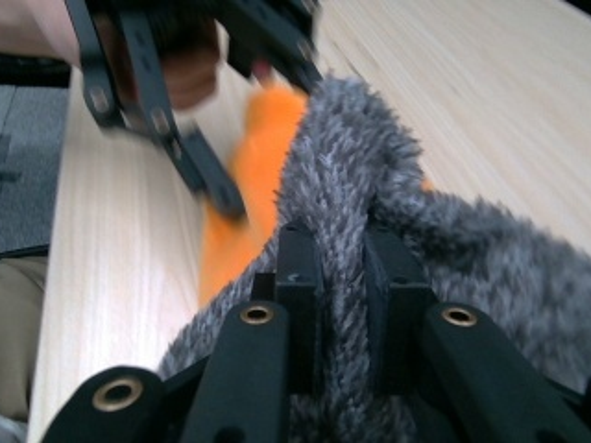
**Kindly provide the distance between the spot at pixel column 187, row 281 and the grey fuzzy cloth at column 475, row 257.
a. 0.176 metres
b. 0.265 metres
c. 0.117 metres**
a. 0.176 metres

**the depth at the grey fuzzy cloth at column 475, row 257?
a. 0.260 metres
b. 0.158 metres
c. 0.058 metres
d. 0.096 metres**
d. 0.096 metres

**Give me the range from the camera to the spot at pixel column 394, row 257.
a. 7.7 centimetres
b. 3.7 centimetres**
a. 7.7 centimetres

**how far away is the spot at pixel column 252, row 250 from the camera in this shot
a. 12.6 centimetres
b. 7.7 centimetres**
a. 12.6 centimetres

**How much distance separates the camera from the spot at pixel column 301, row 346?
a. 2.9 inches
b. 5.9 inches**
a. 2.9 inches

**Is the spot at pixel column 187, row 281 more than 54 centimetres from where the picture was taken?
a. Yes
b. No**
b. No

